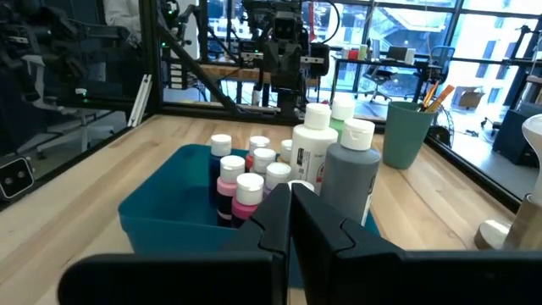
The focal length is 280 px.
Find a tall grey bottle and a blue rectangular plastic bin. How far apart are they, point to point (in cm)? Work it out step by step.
Tall grey bottle: pixel (352, 160), depth ≈ 24.1 cm
Blue rectangular plastic bin: pixel (166, 212), depth ≈ 36.4 cm
Offset across the image ≈ 22.1 cm
Depth offset = 36.4 − 24.1 = 12.3 cm
Distance = √(offset across the image² + depth offset²) = √(22.1² + 12.3²) = 25.3 cm
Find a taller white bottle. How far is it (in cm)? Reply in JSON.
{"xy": [315, 135], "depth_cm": 28.7}
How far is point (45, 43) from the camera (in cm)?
70.3
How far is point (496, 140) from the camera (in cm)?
336.0
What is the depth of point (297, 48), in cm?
54.5
